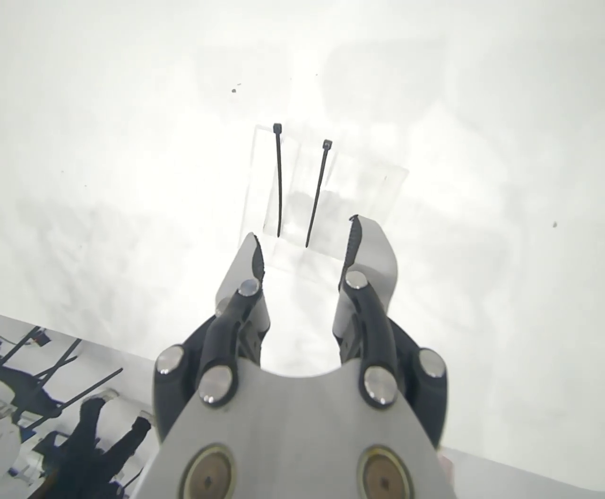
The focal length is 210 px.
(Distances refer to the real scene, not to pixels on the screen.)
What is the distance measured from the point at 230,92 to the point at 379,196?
0.434 feet

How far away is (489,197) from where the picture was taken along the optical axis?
14.5cm

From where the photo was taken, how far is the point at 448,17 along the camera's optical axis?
11.3 cm

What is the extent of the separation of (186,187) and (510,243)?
26.9 cm

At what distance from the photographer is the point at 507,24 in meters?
0.109

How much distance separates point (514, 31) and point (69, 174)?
0.369m

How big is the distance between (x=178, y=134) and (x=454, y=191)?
8.60 inches

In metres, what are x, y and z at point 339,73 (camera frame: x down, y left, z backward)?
(-0.102, -0.013, -0.134)

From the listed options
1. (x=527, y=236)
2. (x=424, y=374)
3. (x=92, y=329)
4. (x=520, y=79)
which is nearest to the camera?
(x=424, y=374)

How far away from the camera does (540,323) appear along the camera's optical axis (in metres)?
0.172

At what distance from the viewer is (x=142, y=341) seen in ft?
1.044

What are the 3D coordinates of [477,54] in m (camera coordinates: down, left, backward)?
(-0.099, -0.088, -0.117)

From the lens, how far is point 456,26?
114mm

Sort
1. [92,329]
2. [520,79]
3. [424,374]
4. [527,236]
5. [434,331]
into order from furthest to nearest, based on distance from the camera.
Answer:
[92,329] → [434,331] → [527,236] → [520,79] → [424,374]

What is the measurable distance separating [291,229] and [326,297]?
7.8cm

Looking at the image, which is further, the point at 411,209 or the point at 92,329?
the point at 92,329

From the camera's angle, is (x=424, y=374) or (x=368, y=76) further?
(x=368, y=76)

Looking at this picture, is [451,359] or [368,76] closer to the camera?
[368,76]

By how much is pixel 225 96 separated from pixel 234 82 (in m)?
0.012

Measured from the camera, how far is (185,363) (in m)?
0.069

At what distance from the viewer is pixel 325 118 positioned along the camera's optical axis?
14.6cm

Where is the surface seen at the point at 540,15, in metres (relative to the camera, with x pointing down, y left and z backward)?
(-0.110, -0.112, -0.105)

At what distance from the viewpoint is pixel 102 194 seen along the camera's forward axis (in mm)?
215
